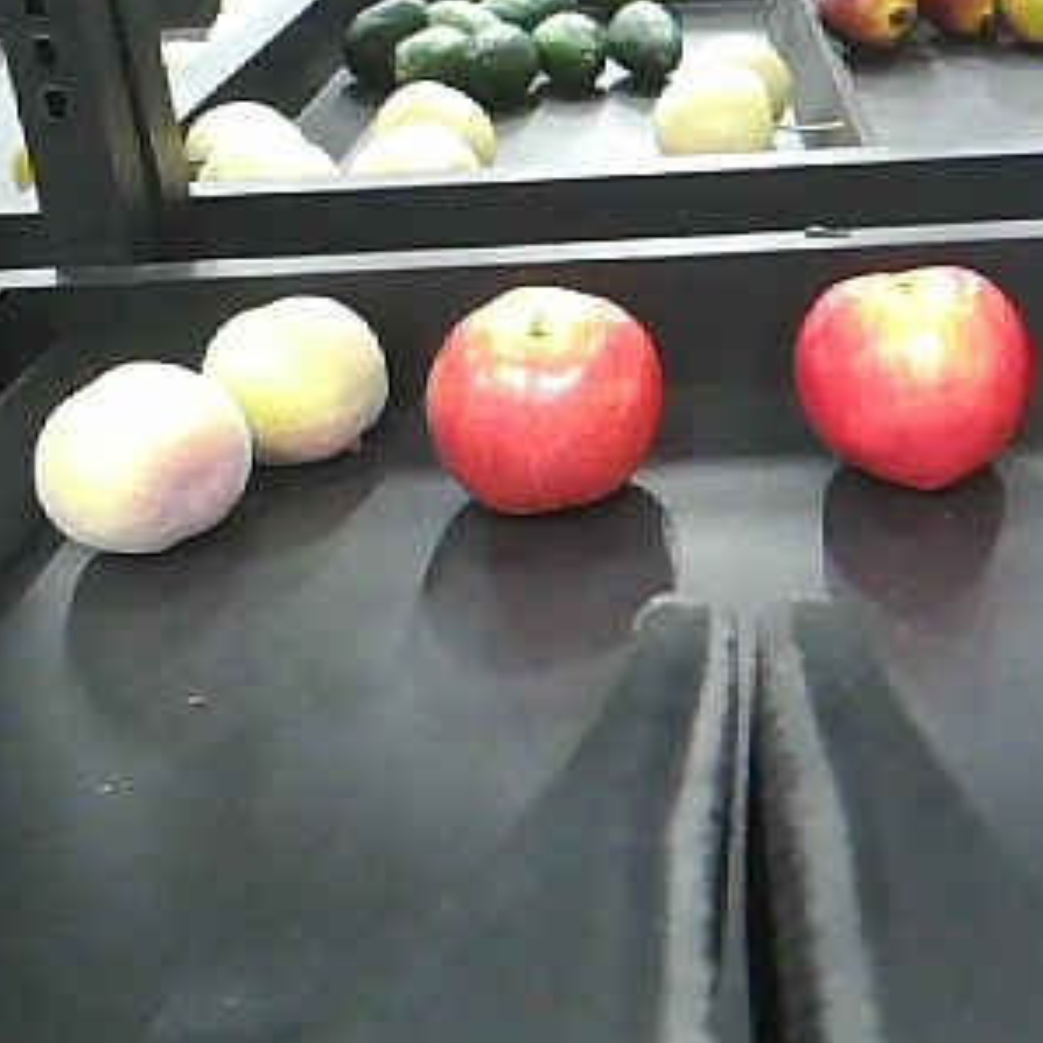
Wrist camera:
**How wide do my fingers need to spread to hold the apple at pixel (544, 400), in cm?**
about 9.7 centimetres

